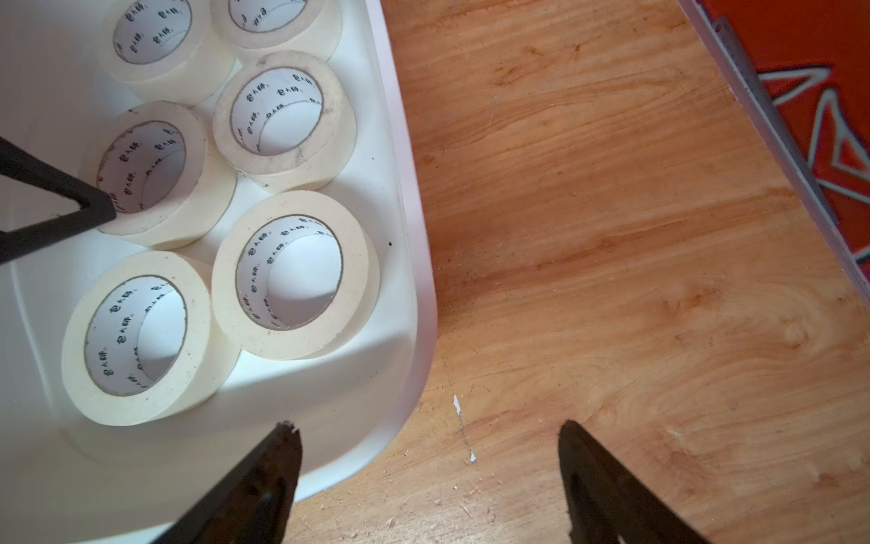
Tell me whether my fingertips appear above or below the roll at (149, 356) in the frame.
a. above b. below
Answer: b. below
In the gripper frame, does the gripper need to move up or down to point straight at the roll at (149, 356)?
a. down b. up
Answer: a. down
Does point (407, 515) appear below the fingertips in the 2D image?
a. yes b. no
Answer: a. yes
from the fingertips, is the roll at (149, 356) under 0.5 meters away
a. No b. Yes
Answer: b. Yes
